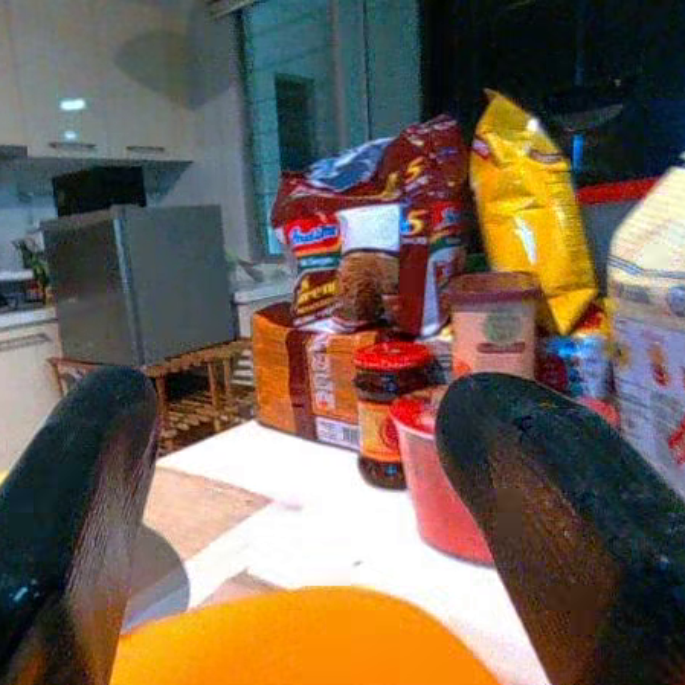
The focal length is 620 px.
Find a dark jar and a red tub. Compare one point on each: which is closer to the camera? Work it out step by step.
Dark jar: at (394, 369), depth ≈ 45.2 cm
Red tub: at (444, 522), depth ≈ 36.6 cm
Depths: 36.6 < 45.2
Answer: red tub
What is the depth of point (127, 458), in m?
0.085
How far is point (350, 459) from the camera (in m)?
0.531
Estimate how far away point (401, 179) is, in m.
0.475
